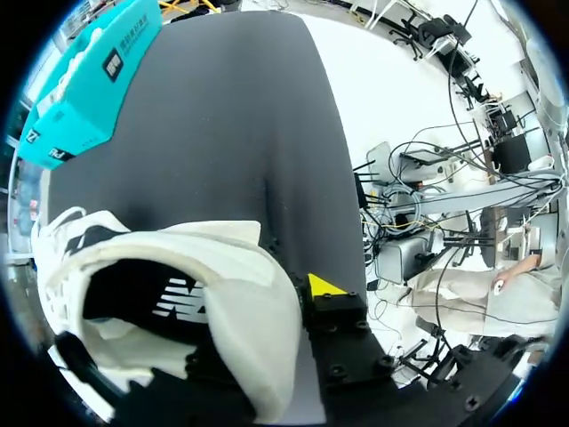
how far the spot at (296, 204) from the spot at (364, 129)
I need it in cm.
119.8 centimetres
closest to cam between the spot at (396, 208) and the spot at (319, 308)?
the spot at (319, 308)
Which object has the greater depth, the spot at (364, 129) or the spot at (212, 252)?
the spot at (364, 129)
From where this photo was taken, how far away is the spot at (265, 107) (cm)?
26.1 centimetres
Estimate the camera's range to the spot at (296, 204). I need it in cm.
25.8 centimetres
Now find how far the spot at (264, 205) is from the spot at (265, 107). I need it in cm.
15.5 centimetres
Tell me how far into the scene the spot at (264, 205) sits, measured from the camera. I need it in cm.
24.8 centimetres
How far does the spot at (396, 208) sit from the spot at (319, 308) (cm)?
105.5 centimetres
